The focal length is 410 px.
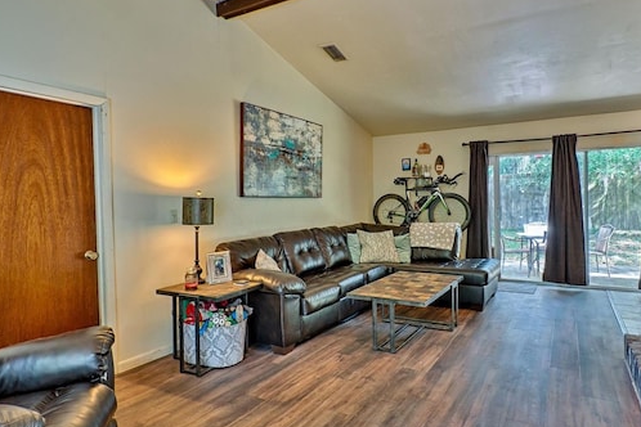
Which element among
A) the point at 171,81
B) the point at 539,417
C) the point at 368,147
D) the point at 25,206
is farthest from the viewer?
the point at 368,147

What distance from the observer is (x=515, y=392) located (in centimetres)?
257

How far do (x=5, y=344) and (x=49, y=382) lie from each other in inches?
45.7

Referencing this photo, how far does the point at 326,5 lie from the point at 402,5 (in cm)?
70

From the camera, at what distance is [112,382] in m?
2.04

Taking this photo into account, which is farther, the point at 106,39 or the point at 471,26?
the point at 471,26

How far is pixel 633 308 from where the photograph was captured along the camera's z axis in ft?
14.5

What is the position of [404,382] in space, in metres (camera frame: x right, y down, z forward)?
(0.58, 1.17, 2.78)

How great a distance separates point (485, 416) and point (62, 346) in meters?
2.22

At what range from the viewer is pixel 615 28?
3.61 metres

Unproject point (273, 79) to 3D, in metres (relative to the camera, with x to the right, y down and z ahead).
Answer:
(-0.53, -1.53, 4.77)

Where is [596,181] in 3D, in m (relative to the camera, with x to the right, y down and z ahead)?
(3.81, -0.43, 5.46)

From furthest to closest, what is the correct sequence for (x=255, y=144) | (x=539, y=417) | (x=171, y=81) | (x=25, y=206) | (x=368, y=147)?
1. (x=368, y=147)
2. (x=255, y=144)
3. (x=171, y=81)
4. (x=25, y=206)
5. (x=539, y=417)

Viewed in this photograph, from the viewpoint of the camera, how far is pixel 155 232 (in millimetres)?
3473

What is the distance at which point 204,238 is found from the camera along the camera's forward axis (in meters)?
3.93

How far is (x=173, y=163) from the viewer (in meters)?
3.61

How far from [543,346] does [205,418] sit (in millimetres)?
2733

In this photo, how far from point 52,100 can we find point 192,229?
4.72 feet

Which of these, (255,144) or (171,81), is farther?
(255,144)

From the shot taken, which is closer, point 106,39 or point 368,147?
point 106,39

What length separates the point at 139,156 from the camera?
3347mm

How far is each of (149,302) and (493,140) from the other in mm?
5222

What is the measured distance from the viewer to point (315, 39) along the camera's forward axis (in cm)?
444
